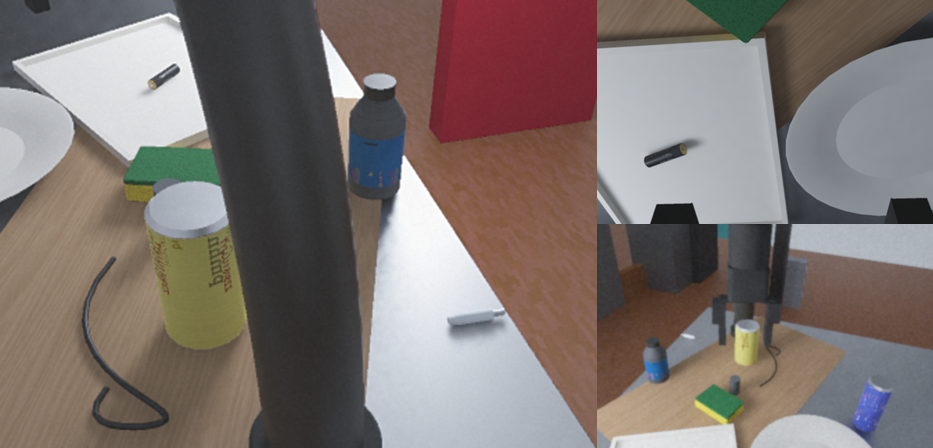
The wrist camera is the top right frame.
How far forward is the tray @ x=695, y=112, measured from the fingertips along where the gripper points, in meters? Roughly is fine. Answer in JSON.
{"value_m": 0.21}
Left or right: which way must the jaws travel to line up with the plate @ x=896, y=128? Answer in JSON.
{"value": "right"}
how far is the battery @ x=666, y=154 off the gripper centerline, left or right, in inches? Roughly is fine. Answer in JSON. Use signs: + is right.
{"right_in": -5}
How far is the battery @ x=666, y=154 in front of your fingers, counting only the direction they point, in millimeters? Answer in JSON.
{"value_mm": 196}
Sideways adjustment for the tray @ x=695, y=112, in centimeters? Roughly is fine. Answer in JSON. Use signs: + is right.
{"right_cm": -10}
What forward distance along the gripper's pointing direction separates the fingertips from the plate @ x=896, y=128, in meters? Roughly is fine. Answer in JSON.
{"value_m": 0.21}
